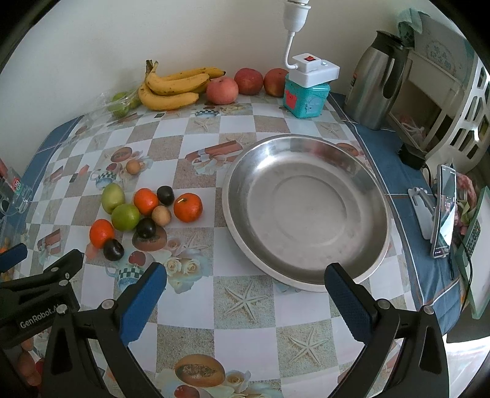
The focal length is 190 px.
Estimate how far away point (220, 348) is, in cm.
15.6
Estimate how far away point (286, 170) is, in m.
0.273
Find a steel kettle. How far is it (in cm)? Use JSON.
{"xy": [377, 83], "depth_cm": 27.5}
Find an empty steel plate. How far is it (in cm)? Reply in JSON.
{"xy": [306, 211], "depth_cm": 24.1}
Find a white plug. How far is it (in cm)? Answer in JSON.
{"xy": [312, 74], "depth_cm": 25.2}
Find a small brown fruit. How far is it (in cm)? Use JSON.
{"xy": [161, 215], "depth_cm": 21.2}
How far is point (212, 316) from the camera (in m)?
0.175
